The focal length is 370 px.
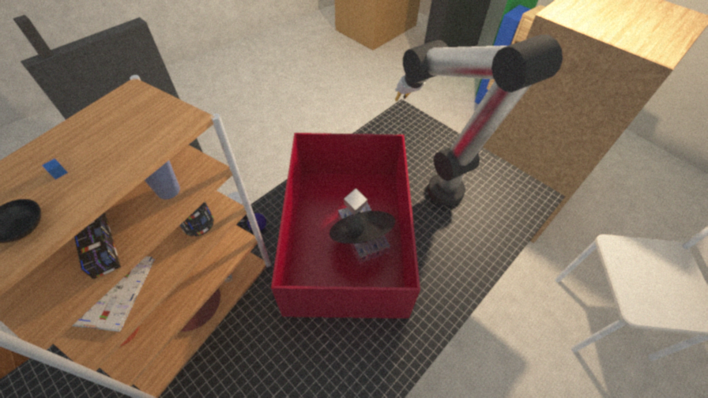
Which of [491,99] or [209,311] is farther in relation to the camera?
[209,311]

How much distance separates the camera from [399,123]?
5.655 feet

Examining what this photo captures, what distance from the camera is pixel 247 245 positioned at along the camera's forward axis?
1127 mm

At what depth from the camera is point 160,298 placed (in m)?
0.859

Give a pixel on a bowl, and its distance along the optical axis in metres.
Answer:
(18,219), 0.597 metres

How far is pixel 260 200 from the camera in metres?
1.444

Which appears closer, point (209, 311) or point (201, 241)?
point (201, 241)

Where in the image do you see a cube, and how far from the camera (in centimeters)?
[54, 169], 64.2 centimeters

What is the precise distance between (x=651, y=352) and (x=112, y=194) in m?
2.428

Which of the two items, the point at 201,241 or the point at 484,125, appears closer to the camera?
the point at 201,241

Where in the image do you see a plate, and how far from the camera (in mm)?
[370,230], 1245 mm

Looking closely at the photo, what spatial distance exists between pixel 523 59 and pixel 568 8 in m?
0.966

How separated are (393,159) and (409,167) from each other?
0.130 metres

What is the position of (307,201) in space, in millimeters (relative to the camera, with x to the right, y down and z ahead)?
(-178, 11, 1442)

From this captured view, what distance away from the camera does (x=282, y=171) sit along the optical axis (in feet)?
8.438

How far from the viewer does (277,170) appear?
258.0cm

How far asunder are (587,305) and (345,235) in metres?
1.589

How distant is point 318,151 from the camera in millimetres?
1426

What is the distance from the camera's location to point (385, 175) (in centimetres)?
152.9

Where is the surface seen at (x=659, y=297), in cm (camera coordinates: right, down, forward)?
(129.7, 41.8, 158.8)
